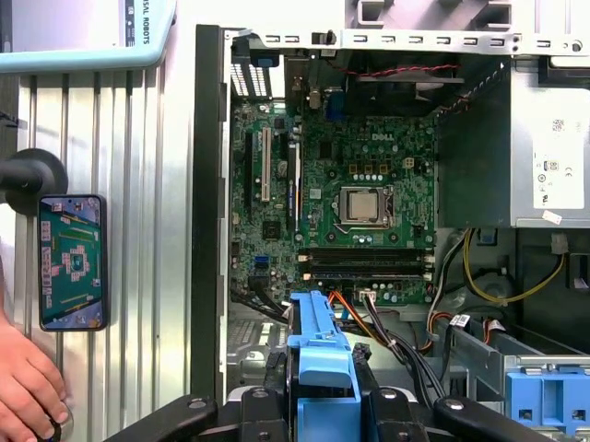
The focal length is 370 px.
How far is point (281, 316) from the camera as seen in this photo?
1.228 ft

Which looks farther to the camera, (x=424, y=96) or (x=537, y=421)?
(x=424, y=96)

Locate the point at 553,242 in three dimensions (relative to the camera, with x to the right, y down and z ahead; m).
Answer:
(0.262, 0.018, 0.366)

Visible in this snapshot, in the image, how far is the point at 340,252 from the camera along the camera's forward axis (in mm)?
430

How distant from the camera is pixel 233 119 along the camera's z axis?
436 millimetres

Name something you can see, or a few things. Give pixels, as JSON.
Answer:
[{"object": "loose cables", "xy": [401, 354]}]

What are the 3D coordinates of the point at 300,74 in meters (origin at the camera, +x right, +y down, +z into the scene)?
(0.006, -0.150, 0.360)

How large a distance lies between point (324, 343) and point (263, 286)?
0.929 feet

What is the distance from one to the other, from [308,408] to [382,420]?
30mm

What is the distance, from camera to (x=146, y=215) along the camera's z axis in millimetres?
450

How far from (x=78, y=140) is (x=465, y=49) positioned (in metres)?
0.437

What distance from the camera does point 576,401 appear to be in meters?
0.283

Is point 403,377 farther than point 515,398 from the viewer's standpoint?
Yes

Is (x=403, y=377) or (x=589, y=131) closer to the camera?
(x=589, y=131)

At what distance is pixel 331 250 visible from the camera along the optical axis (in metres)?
0.430

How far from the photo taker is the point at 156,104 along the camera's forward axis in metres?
0.451

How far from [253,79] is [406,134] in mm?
192

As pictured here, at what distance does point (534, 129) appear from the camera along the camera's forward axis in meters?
0.300
